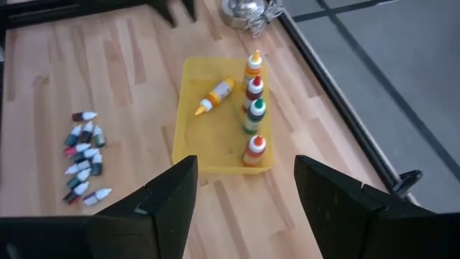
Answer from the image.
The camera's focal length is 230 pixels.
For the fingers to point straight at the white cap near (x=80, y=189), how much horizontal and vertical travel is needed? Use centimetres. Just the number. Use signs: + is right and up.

[-28.7, -20.5]

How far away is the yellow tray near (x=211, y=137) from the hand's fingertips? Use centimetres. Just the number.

40.4

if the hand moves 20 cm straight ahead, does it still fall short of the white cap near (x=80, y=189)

Yep.

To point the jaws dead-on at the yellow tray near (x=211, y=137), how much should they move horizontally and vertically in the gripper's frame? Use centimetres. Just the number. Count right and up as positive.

[-4.8, -14.5]

